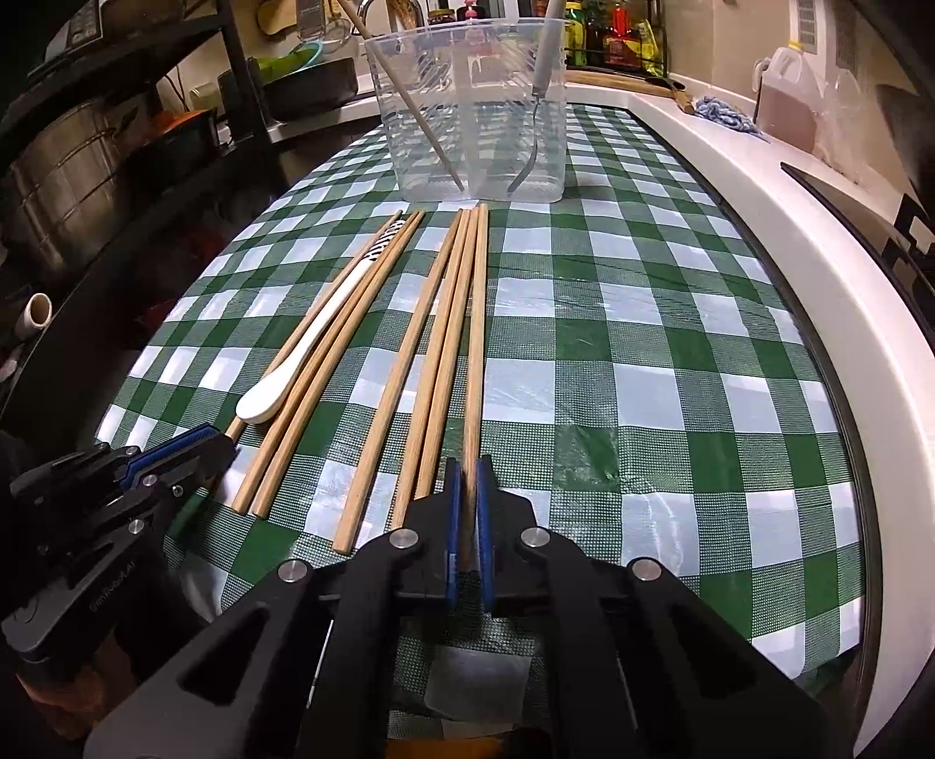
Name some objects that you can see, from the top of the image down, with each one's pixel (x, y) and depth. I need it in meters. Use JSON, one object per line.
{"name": "green checkered tablecloth", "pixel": [650, 389], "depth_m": 0.144}
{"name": "white spoon", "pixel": [261, 402], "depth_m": 0.147}

